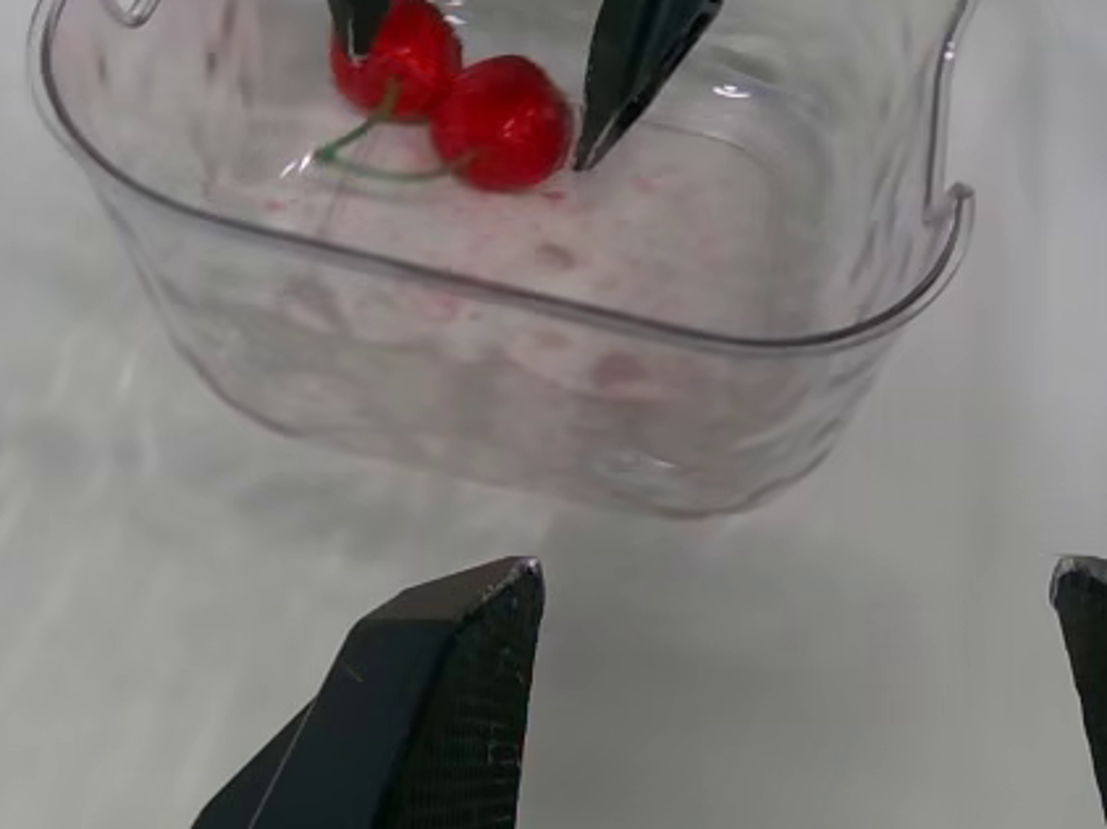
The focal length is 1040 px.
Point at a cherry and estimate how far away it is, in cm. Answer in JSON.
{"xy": [415, 61], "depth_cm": 24.5}
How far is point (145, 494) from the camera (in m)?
0.199
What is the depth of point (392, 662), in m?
0.072
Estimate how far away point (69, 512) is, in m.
0.194
